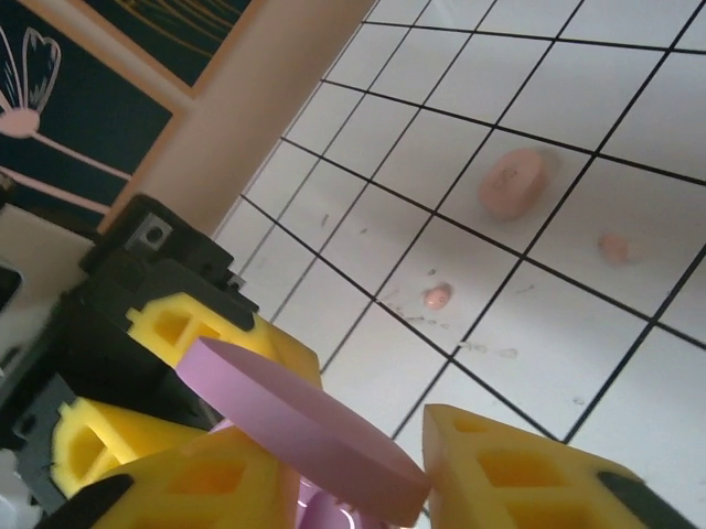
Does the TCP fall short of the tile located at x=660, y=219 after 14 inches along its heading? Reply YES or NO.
NO
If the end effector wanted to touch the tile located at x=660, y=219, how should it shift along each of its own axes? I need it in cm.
right: 21.1 centimetres, then down: 3.1 centimetres, then forward: 21.7 centimetres
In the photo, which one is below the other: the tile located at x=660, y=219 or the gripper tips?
the gripper tips
